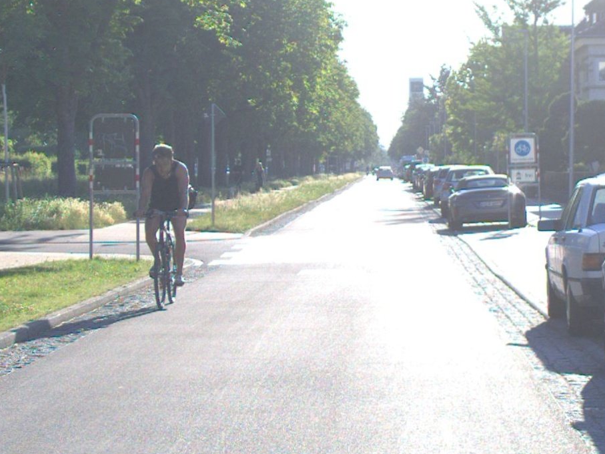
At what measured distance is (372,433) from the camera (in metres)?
12.3

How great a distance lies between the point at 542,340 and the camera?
1922 cm

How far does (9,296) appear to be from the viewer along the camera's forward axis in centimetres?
2369

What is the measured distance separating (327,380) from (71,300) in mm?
9517

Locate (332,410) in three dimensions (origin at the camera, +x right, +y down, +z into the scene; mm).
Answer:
(176, 1059, 13325)

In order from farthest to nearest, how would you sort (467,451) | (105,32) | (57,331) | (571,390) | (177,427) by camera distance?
1. (105,32)
2. (57,331)
3. (571,390)
4. (177,427)
5. (467,451)

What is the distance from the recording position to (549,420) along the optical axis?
1310 cm

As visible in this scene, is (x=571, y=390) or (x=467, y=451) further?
(x=571, y=390)

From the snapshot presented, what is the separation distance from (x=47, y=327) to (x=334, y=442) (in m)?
9.30

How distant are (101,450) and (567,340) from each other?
838 centimetres

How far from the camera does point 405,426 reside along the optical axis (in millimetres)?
12690

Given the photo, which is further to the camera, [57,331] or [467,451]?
[57,331]

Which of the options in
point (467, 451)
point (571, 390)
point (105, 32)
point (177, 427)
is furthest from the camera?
point (105, 32)

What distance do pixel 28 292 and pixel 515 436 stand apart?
44.7 ft

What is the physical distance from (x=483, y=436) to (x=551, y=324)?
9106mm

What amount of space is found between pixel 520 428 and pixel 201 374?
3472 mm

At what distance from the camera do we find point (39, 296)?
80.9 feet

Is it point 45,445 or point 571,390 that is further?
point 571,390

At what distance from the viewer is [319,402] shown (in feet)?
45.5

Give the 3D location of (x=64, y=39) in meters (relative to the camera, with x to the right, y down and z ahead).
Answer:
(-6.83, -5.35, 65.35)

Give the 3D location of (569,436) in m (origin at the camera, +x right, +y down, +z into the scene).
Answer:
(1.44, 1.12, 12.42)

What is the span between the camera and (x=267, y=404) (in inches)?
539

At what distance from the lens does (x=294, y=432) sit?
12340mm
